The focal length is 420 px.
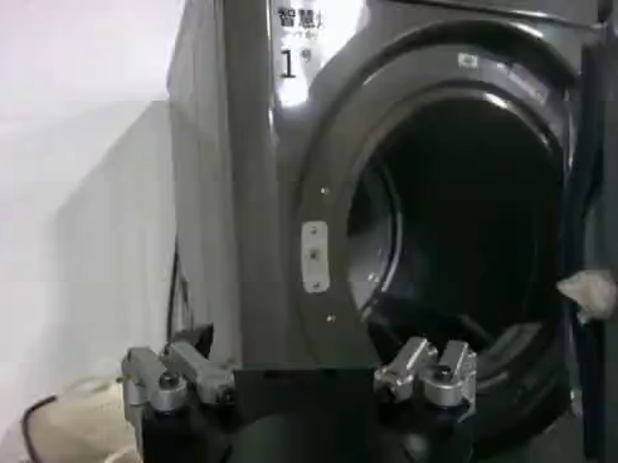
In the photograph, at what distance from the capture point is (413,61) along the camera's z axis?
1.804 feet

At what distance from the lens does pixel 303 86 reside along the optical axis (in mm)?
475

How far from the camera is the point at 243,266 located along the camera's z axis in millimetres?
469

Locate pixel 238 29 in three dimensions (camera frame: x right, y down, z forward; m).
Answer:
(-0.079, -0.223, 0.455)

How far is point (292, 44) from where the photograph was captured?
0.467m

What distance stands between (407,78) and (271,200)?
247 mm

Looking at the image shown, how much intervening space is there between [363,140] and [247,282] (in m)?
0.226

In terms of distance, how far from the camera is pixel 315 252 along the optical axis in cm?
49.4

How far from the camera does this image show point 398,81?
0.542 m

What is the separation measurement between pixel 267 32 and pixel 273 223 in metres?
0.210

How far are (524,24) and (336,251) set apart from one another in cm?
40.4

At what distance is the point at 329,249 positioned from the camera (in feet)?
1.647

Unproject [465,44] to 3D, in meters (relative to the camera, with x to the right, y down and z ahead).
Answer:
(0.211, -0.255, 0.585)

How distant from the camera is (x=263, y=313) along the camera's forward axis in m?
0.471

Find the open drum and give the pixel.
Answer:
(465, 239)
